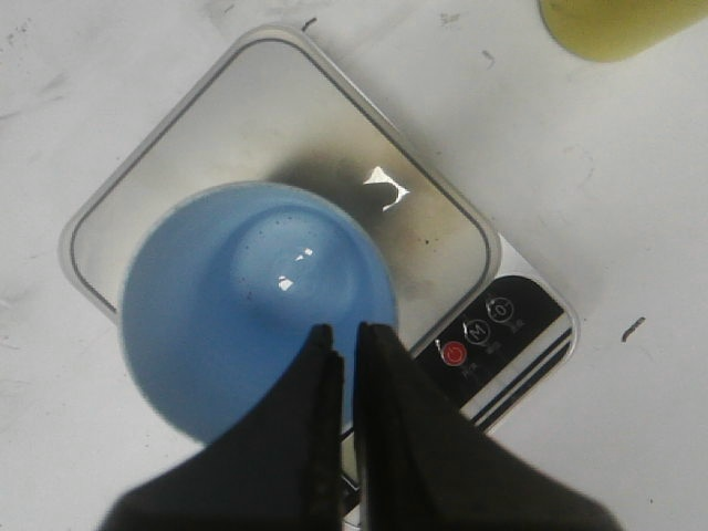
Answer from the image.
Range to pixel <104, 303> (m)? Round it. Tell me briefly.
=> Around 0.23 m.
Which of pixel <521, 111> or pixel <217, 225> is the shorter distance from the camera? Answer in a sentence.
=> The closer one is pixel <217, 225>.
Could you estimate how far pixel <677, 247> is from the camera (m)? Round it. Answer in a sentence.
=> It's roughly 0.25 m from the lens.
